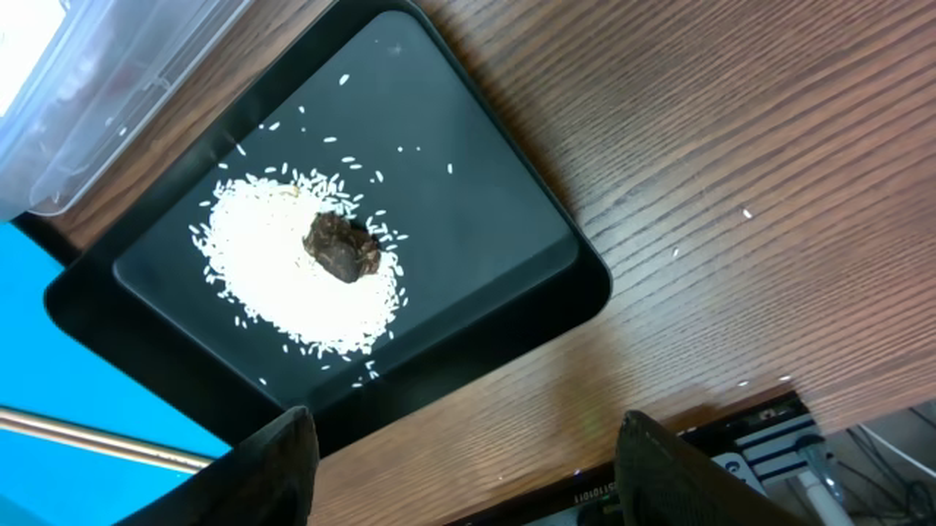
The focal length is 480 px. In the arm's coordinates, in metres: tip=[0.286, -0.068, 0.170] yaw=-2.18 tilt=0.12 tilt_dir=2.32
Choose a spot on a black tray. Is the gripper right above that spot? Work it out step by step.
Black tray: at (515, 284)
Spot straight below the gripper: (474, 151)
Error right in the picture: about 0.026 m
Error up in the picture: about -0.082 m
Picture right, in the arm's axes = (cos(yaw), sin(yaw)) = (cos(-2.18), sin(-2.18)) = (-0.572, -0.820)
Picture up, in the arm's axes = (-sin(yaw), cos(yaw)) = (0.820, -0.572)
Move = error right * picture right + error up * picture up = 0.026 * (-0.572, -0.820) + (-0.082) * (0.820, -0.572) = (-0.082, 0.026) m
Target = tip + move = (0.286, -0.068) + (-0.082, 0.026) = (0.204, -0.042) m
Distance to move = sqrt((-0.082)^2 + 0.026^2) = 0.086 m
Lined up (within 0.02 m)? 0.086 >= 0.02, so no
